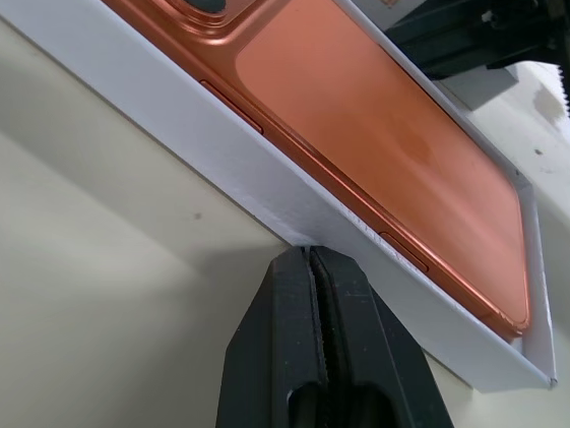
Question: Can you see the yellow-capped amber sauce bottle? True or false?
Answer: false

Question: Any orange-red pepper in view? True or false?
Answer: false

Question: Would you say the spot at pixel (37, 121) sits under 5.6cm away from the camera? True or false?
Answer: false

